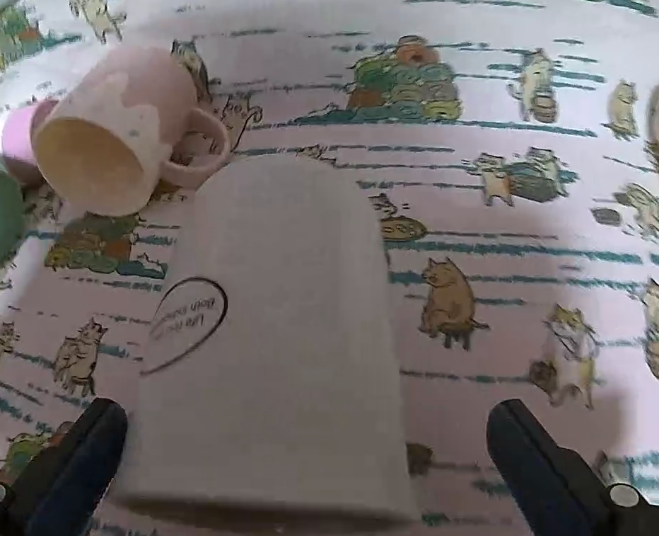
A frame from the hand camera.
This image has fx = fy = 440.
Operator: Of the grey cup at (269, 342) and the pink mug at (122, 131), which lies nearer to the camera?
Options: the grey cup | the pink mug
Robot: the grey cup
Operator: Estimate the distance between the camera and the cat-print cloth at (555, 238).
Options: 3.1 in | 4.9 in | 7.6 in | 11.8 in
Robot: 7.6 in
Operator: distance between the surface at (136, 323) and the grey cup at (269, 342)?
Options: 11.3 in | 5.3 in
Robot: 5.3 in
